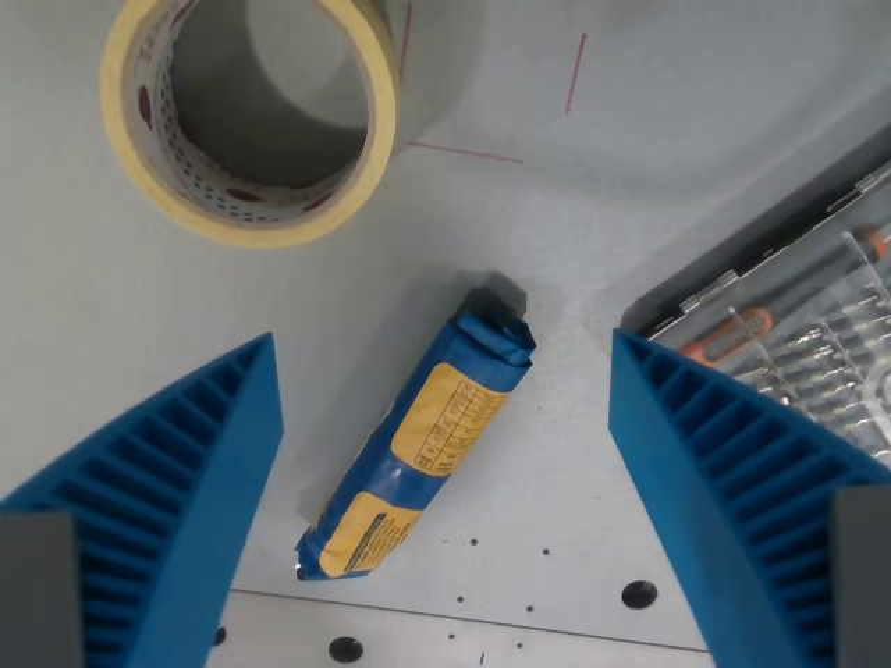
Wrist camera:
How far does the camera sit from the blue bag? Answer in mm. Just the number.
350
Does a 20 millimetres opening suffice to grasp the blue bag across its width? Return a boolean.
False
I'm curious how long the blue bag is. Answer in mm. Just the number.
150
